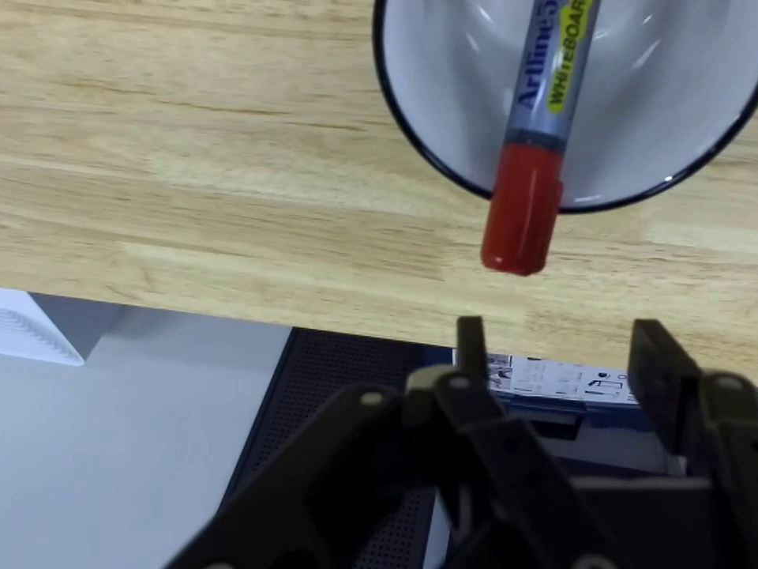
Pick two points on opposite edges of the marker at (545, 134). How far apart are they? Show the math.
Real span ~ 1.7 cm
Edge pixels: (507, 126), (567, 139)
Span in pixels = sqrt((567 - 507)**2 + (139 - 126)**2) = 61 px
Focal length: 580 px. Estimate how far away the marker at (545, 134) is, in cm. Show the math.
Distance from the camera = focal length * real span / span in pixels = 580 * 1.7 / 61 = 16.2 cm
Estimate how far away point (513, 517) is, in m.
0.079
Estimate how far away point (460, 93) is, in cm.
17.9
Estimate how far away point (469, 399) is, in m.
0.120
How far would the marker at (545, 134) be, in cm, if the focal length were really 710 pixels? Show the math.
Distance from the camera = focal length * real span / span in pixels = 710 * 1.7 / 61 = 19.8 cm
